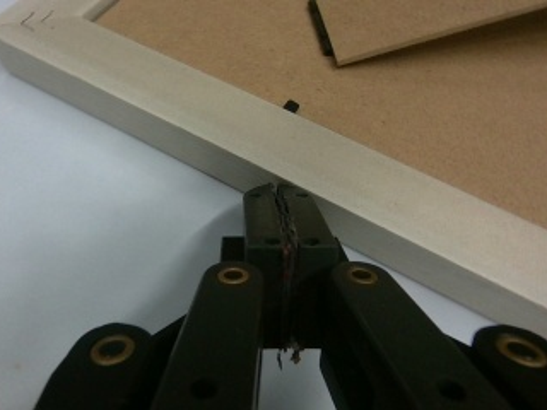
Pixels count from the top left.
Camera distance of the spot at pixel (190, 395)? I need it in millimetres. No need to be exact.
~47 millimetres.

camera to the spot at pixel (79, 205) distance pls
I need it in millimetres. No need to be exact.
~138 millimetres.

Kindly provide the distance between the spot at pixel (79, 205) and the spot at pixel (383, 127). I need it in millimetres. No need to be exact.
~136 millimetres.

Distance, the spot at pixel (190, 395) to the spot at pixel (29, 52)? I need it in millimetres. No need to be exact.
~161 millimetres.

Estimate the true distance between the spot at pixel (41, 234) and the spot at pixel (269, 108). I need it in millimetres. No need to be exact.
~98 millimetres.

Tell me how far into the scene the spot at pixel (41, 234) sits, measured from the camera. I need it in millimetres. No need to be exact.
~132 millimetres.

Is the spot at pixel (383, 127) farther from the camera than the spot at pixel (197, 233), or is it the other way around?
The spot at pixel (383, 127).

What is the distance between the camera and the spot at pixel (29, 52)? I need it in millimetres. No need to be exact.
~146 millimetres.

